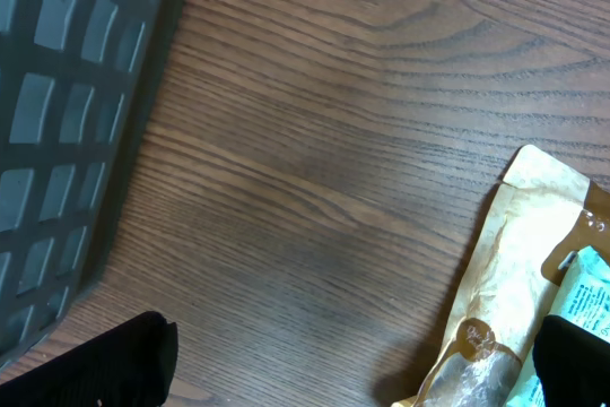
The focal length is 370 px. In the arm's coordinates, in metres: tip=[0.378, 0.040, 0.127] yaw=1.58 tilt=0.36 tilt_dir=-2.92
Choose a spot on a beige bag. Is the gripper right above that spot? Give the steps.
Beige bag: pixel (554, 215)
Going straight down, the gripper lands at: (361, 238)
Gap right in the image: about 0.105 m
Gap up in the image: about 0.018 m
Image right, in the arm's axes = (cos(yaw), sin(yaw)) = (cos(1.58), sin(1.58)) = (-0.009, 1.000)
Image up, in the arm's axes = (-sin(yaw), cos(yaw)) = (-1.000, -0.009)
Move = gap right * image right + gap up * image up = 0.105 * (-0.009, 1.000) + 0.018 * (-1.000, -0.009) = (-0.019, 0.105) m
Target = tip + move = (0.378, 0.040) + (-0.019, 0.105) = (0.359, 0.145) m
Distance to move = sqrt((-0.019)^2 + 0.105^2) = 0.107 m
Lined up (within 0.02 m)? 0.107 >= 0.02, so no
